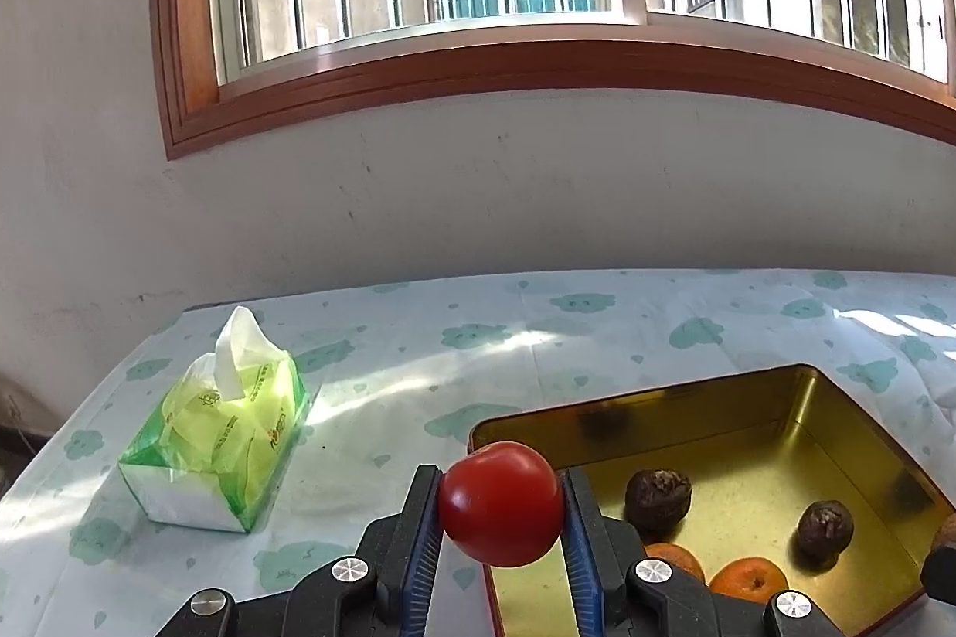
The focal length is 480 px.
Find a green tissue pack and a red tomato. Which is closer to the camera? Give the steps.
Green tissue pack: pixel (219, 444), depth ≈ 24.9 cm
Red tomato: pixel (501, 515), depth ≈ 10.1 cm
Depths: 10.1 < 24.9
Closer to the camera: red tomato
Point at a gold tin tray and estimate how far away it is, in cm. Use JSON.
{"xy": [876, 444], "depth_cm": 21.5}
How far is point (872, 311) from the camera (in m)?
0.425
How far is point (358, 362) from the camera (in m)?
0.416
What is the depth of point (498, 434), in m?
0.261
